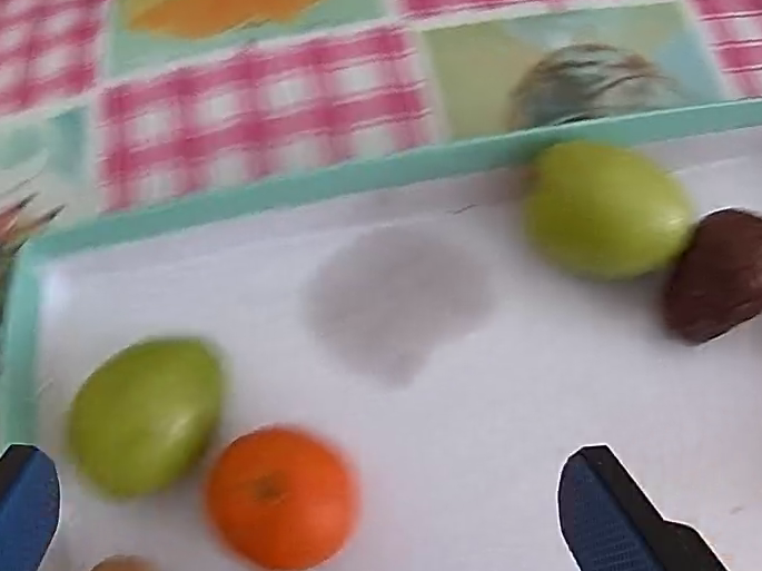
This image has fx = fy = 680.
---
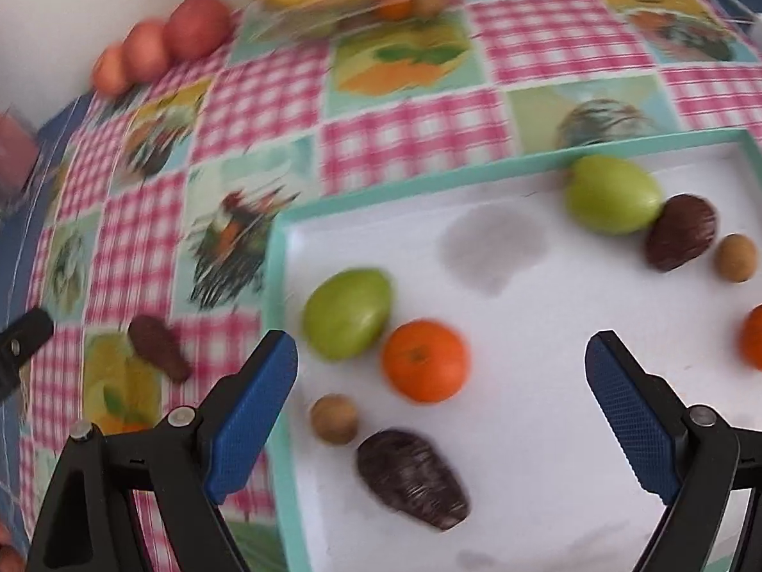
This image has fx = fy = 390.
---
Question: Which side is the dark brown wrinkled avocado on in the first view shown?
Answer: Right.

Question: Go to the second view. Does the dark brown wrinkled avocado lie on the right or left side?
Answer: Right.

